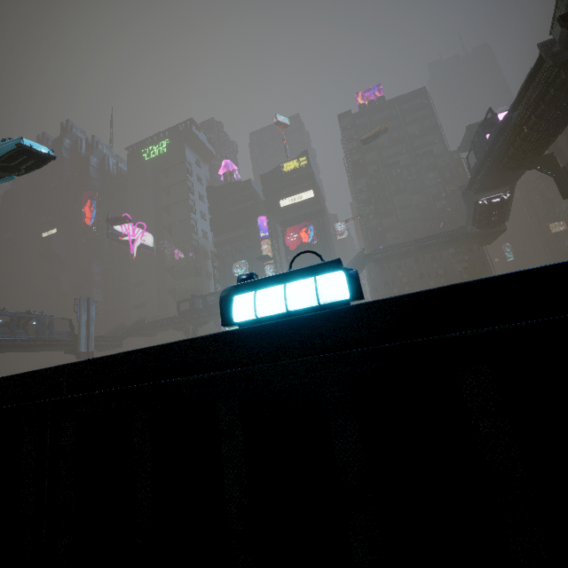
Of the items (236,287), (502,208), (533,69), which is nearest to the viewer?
(236,287)

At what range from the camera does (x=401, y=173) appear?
54.4m

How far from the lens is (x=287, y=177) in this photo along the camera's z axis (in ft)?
212

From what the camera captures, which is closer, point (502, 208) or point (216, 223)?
point (502, 208)

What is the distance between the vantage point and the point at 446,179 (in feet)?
173

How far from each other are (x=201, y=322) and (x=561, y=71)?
54.4 meters

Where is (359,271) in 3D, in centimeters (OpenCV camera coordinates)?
(1278, -217, 4784)

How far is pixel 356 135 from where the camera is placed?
193 ft

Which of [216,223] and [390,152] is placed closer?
[390,152]

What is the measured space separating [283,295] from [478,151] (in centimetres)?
3724

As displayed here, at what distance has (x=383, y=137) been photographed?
5862 centimetres

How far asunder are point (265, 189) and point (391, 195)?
1068 inches

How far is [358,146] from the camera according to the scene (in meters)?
58.3

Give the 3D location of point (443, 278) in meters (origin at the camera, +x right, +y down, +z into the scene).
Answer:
(28.06, -1.02, 50.03)

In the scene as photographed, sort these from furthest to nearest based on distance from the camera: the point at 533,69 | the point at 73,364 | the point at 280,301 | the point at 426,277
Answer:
the point at 426,277
the point at 533,69
the point at 73,364
the point at 280,301

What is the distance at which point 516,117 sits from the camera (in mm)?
23266

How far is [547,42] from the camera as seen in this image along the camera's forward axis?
18.3 m

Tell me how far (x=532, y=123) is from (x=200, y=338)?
31.7m

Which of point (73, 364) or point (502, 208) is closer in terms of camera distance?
point (73, 364)

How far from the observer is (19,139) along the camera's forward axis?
42.2ft

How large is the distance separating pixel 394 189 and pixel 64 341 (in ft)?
196

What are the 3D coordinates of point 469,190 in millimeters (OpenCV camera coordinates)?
(22784, -11529, 34969)

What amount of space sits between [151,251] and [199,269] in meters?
14.0
